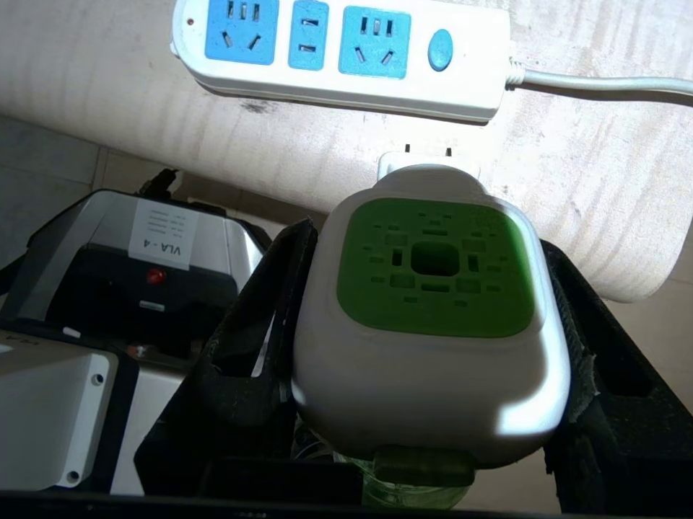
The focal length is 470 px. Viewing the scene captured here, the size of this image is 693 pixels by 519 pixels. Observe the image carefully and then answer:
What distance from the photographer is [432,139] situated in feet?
0.913

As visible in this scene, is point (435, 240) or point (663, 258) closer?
point (435, 240)

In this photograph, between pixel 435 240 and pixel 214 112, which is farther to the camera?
pixel 214 112

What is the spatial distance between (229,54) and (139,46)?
7.8cm

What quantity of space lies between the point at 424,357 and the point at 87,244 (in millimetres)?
754

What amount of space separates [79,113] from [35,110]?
0.029m

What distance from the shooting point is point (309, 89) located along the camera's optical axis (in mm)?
260

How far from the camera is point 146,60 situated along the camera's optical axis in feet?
0.973

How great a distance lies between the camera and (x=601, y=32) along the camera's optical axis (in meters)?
0.262

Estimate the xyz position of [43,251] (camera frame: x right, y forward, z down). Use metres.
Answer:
(-0.443, 0.723, -0.011)

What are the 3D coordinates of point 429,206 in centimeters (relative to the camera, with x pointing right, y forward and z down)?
(1.8, 10.1, -1.1)

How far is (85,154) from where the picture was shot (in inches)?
37.74

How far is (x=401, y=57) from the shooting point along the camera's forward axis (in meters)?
0.250

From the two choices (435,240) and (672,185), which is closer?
(435,240)

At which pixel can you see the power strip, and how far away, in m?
(341, 55), 0.252 m

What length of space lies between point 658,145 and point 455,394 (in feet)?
0.928

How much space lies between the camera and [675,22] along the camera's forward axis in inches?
10.49

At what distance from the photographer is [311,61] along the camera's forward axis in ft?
0.831
